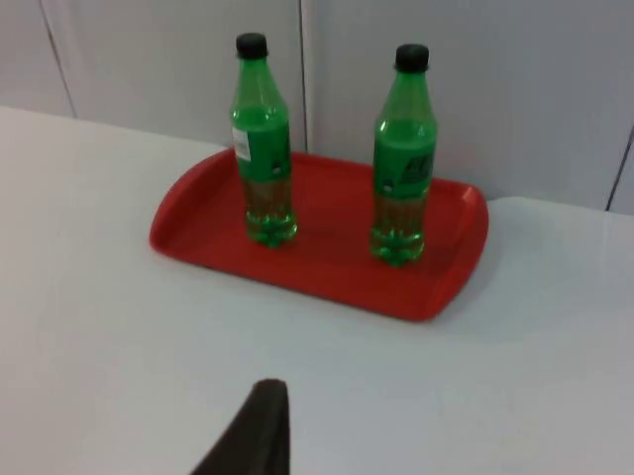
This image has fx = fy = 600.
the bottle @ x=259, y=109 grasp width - 5.7 centimetres.
